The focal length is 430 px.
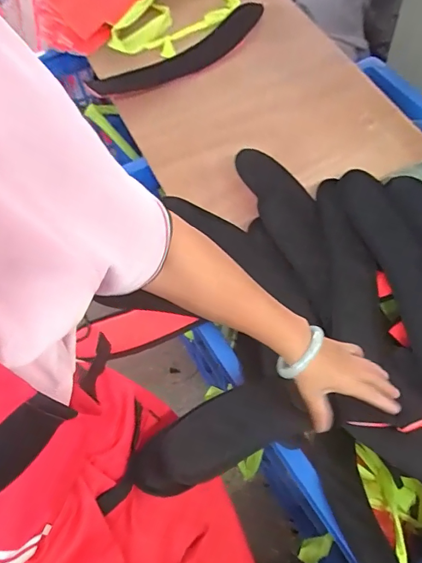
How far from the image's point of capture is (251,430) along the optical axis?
1.569 ft

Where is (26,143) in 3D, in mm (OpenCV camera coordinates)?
(-85, -60, 226)

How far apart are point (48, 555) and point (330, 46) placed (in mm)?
1020

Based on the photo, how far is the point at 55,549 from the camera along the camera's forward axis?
0.36 m

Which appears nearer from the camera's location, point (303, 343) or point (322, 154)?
point (303, 343)

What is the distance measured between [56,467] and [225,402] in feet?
0.88

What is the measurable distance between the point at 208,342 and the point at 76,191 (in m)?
0.41

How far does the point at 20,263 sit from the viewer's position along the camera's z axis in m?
0.22

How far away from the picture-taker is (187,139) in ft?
2.85

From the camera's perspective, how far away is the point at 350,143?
821 millimetres

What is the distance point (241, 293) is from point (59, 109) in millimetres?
247

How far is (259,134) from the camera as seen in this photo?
2.869 feet

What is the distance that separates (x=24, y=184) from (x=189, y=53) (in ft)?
2.81

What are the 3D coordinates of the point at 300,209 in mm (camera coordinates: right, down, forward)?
(147, -103, 709)

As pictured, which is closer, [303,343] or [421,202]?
[303,343]

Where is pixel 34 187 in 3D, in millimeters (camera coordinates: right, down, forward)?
(-85, -41, 229)

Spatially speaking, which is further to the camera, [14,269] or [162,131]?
[162,131]

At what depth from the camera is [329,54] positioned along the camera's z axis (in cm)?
95.5

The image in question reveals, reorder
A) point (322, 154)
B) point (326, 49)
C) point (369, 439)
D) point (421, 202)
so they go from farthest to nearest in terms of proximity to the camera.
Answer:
point (326, 49)
point (322, 154)
point (421, 202)
point (369, 439)

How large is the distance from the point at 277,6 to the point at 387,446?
0.96 metres

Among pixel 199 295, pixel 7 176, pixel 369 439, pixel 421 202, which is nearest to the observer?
pixel 7 176

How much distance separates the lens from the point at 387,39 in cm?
110.4

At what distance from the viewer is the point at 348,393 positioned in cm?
49.5
